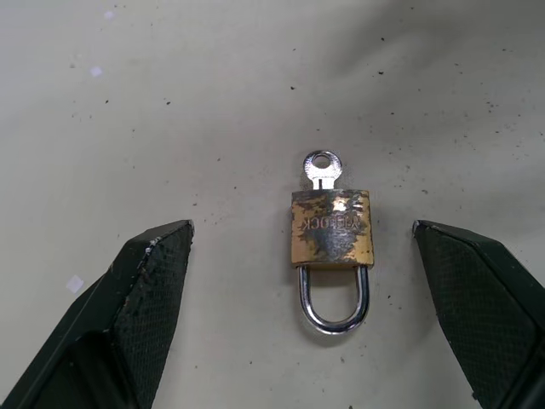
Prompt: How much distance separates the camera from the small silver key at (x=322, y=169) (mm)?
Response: 111 mm

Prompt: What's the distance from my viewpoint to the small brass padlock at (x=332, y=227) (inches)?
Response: 3.7 in

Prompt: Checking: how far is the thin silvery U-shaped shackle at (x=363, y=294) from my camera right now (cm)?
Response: 9.3 cm

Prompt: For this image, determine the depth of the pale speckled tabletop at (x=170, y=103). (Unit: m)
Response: 0.136 m

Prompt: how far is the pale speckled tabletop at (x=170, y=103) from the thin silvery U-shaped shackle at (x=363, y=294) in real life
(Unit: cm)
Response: 10.3 cm

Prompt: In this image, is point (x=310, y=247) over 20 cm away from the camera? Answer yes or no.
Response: no

